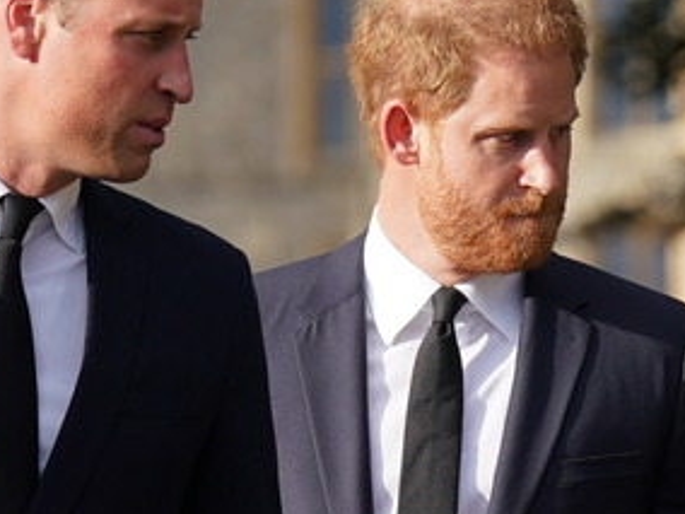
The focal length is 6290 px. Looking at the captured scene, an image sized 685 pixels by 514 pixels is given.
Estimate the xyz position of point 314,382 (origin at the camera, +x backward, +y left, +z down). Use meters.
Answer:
(-9.61, 0.04, 0.19)

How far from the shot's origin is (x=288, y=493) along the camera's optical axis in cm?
954

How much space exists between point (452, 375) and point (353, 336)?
233 mm

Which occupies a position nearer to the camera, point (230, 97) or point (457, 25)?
point (457, 25)

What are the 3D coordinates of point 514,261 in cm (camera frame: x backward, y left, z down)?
(-926, -25, 1)

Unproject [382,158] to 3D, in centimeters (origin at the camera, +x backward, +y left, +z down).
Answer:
(-970, -6, -15)

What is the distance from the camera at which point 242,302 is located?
8897 millimetres

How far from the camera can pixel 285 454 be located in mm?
9614

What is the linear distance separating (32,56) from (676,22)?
103ft

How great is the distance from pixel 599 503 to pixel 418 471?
0.28 metres

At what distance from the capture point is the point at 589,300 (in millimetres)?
9675

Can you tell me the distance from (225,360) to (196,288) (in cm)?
12

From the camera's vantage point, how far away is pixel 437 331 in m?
9.53

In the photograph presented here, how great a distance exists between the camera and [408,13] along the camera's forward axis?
9466mm

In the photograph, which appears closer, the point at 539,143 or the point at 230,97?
the point at 539,143

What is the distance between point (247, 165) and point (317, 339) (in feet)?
228

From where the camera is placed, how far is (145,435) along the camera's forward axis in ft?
27.8

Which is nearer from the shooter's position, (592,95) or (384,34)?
(384,34)

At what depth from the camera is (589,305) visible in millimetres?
9667

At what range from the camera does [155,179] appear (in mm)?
79185

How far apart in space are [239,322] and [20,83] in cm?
52
